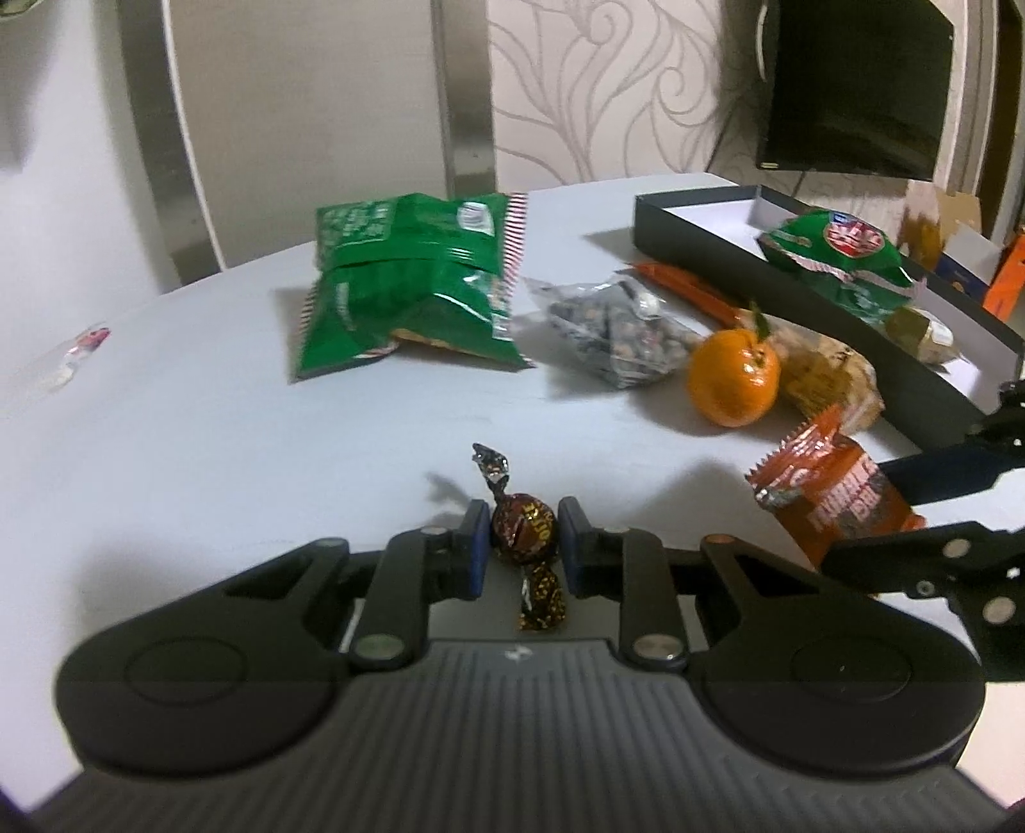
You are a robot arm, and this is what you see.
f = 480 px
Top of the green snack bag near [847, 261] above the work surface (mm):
75
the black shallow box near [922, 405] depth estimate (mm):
182
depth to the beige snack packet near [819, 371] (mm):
181
